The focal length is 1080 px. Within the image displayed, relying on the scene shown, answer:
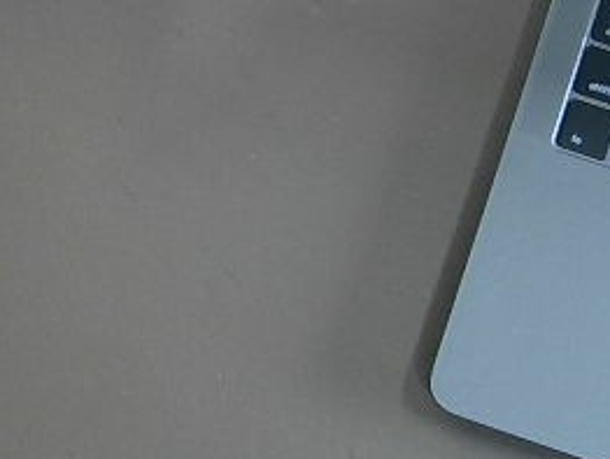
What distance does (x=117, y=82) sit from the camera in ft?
1.173

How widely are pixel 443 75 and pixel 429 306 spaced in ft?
0.253

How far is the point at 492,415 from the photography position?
366 mm

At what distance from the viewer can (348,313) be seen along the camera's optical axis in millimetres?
365

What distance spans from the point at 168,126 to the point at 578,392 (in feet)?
0.525

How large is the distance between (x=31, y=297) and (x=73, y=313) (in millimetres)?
15

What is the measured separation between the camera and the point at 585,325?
0.369 meters

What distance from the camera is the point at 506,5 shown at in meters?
0.369

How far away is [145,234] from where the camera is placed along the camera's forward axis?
0.359 meters

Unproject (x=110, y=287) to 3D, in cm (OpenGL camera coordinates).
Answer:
(-6.5, -1.9, -35.8)

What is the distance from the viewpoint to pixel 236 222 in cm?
36.2

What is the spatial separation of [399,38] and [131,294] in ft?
0.408

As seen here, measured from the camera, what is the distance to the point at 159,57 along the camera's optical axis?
359 mm

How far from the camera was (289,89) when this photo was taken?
14.28 inches

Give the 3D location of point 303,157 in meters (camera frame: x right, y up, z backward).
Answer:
(0.000, 0.024, -0.363)

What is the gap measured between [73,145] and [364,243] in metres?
0.103

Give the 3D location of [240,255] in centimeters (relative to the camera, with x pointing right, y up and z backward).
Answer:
(-2.1, -0.8, -36.2)

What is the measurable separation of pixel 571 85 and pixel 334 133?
0.080m
